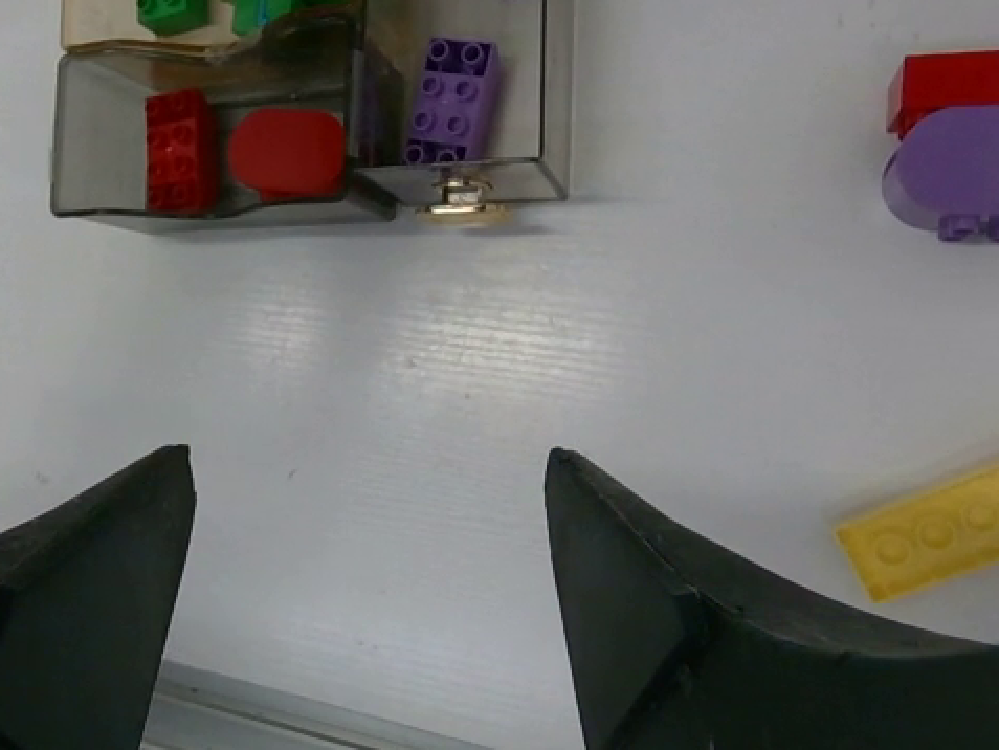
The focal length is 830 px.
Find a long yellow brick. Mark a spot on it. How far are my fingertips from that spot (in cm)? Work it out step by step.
Where the fingertips would meet: pixel (365, 468), depth ≈ 14.9 cm
Long yellow brick: pixel (987, 516), depth ≈ 29.7 cm
Ahead = object depth − fingertip depth = 29.7 − 14.9 = 14.8 cm
Right of the fingertips ≈ 22.1 cm
Down from the fingertips ≈ 3.7 cm
Total distance = √(ahead² + right² + down²) = √(14.8² + 22.1² + 3.7²) = 26.9 cm
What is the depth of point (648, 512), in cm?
10.7
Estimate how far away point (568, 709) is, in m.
0.358
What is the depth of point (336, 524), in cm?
40.3
